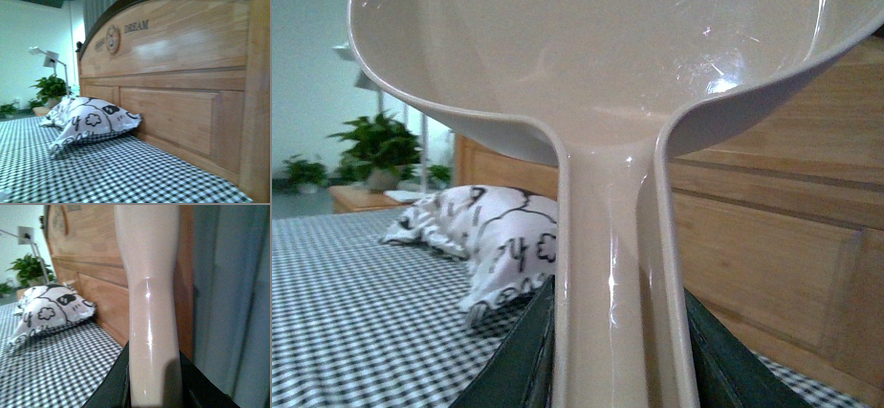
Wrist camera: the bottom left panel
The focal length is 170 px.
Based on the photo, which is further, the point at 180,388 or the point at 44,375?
the point at 44,375

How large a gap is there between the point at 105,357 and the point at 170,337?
1.800ft

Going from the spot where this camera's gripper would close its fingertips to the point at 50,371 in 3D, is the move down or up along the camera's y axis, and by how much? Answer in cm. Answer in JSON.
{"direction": "down", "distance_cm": 18.8}

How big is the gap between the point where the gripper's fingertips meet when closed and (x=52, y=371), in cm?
56.9

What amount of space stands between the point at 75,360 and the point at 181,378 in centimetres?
59.6

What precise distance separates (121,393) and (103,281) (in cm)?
59.7

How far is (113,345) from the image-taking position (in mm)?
650

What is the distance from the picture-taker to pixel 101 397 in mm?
60

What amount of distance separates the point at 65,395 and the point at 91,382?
0.244 ft

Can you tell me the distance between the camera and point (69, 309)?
78.4 centimetres

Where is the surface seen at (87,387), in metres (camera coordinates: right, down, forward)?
(-0.136, 0.226, 0.479)

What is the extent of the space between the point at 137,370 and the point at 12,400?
1.895ft

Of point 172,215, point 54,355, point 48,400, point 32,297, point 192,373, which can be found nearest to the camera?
point 192,373

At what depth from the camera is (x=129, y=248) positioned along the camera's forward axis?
95mm

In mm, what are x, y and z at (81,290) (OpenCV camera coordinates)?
(-264, -91, 826)

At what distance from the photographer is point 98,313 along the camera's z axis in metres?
0.74

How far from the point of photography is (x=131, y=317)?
8.4cm

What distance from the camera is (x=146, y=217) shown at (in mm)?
93

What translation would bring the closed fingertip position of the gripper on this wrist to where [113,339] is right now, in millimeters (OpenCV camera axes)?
(-96, 106, 587)

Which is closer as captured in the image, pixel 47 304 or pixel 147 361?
pixel 147 361

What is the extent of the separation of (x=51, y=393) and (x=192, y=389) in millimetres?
532

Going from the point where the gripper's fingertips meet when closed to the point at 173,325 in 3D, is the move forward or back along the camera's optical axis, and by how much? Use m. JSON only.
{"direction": "back", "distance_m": 0.022}

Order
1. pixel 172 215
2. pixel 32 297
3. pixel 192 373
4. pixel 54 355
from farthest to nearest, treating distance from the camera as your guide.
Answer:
pixel 32 297, pixel 54 355, pixel 172 215, pixel 192 373

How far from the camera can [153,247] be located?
0.09 m

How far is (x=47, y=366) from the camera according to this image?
582 millimetres

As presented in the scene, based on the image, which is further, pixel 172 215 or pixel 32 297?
pixel 32 297

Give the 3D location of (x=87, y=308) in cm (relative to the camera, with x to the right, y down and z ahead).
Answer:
(-23.3, -0.4, 81.7)
